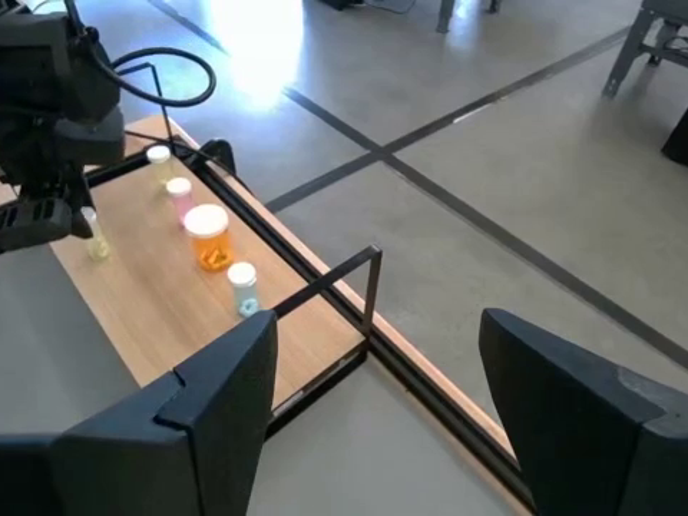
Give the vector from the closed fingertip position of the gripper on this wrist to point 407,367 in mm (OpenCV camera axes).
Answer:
(54, 94, 373)

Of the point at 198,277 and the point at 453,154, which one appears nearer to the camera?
the point at 198,277

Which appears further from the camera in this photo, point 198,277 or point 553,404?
point 198,277

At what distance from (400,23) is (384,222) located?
79.19 inches

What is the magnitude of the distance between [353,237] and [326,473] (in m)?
1.401

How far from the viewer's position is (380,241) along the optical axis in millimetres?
1784

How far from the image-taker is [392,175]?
6.782 feet

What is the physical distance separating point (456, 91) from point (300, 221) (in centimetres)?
134.7

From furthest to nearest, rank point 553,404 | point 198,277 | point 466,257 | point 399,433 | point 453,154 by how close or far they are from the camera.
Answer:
point 453,154 > point 466,257 > point 198,277 > point 399,433 > point 553,404

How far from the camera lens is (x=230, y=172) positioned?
69.4 cm

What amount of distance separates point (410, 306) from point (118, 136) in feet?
4.154

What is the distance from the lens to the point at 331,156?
214.6 cm

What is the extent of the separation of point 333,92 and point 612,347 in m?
1.837

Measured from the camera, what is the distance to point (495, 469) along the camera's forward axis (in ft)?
1.387

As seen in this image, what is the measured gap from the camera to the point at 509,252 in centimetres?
176.4

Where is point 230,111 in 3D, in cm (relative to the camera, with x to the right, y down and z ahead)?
(-57.8, -74.6, 238.0)

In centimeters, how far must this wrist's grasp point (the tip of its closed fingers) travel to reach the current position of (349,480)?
36.2

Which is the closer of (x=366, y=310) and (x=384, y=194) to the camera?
(x=366, y=310)

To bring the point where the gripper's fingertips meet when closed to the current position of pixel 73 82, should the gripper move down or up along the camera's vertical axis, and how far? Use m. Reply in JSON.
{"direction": "up", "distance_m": 0.145}

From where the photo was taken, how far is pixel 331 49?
2.902m

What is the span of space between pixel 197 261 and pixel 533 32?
132.46 inches

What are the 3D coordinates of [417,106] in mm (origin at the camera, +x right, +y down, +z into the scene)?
(389, -797, 2467)

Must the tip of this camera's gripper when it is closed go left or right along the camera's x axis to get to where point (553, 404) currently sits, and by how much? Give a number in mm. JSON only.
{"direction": "right", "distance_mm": 25}

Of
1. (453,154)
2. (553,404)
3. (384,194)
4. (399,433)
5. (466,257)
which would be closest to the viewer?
(553,404)

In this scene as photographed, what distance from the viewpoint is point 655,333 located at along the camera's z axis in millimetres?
1534

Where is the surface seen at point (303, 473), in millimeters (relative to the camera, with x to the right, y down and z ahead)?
(-37, 196, 424)

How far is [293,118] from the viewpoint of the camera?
2.351 metres
